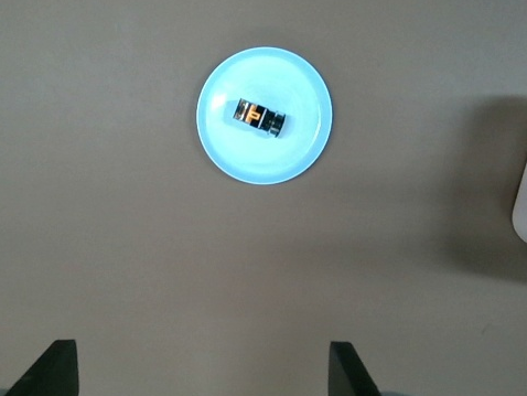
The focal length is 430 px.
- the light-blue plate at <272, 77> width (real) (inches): 7
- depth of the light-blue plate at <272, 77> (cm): 59
